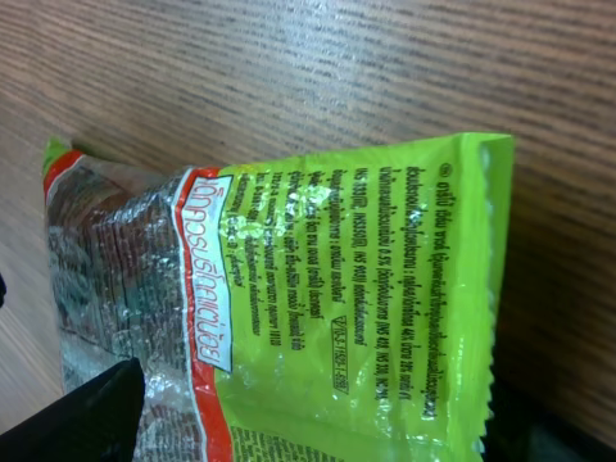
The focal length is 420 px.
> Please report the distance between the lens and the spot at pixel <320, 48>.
10.1 centimetres
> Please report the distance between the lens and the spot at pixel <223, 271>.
9.0 centimetres
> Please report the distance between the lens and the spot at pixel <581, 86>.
7.6 centimetres
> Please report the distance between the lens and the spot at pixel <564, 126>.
7.8 centimetres
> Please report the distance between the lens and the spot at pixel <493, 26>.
8.1 centimetres
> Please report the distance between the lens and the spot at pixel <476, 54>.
8.4 centimetres
